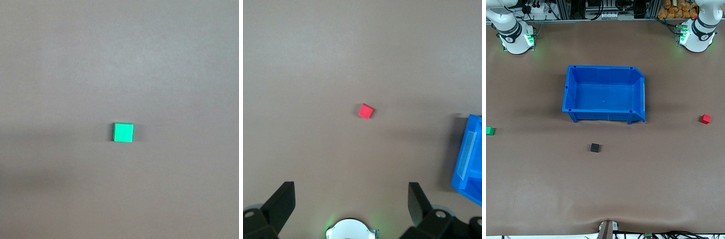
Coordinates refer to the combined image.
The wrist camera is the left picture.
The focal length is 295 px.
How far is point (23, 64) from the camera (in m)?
0.592
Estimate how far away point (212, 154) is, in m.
0.607
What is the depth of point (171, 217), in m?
0.637
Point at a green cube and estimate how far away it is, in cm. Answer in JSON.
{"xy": [122, 131], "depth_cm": 58.2}
